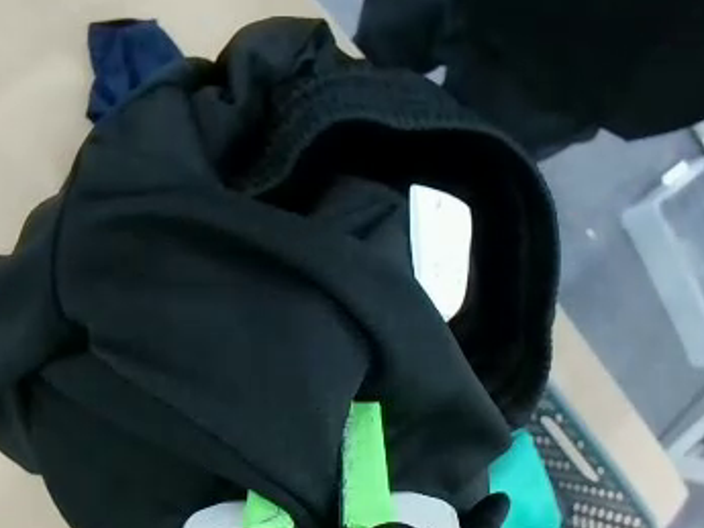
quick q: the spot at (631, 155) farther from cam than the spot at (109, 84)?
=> yep
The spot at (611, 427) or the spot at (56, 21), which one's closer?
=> the spot at (56, 21)
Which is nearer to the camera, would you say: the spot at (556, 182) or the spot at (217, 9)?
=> the spot at (217, 9)
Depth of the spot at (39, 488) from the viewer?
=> 21.8 inches
